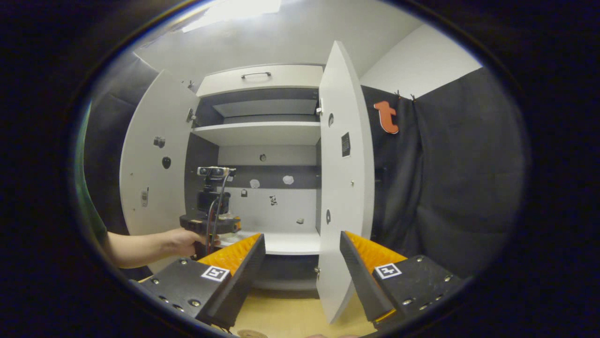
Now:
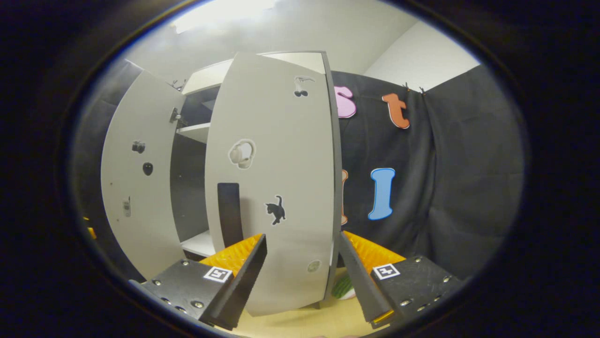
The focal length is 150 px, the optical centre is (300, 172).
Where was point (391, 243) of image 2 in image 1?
[382, 240]
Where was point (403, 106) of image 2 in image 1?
[393, 113]
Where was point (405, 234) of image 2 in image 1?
[394, 232]
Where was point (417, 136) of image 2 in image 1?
[405, 140]
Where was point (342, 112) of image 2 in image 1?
hidden
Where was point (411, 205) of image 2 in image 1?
[400, 203]
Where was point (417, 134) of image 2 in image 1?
[405, 138]
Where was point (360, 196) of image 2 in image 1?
hidden
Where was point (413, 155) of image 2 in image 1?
[401, 158]
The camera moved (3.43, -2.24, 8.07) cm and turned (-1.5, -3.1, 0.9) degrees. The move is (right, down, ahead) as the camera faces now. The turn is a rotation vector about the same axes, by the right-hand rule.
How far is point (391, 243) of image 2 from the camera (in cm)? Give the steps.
Same point in image 1: (382, 240)
Lens distortion: too large to triangulate
Estimated depth ≈ 70.7 cm
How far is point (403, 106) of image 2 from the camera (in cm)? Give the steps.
Same point in image 1: (393, 113)
Lens distortion: too large to triangulate
Estimated depth ≈ 73.3 cm
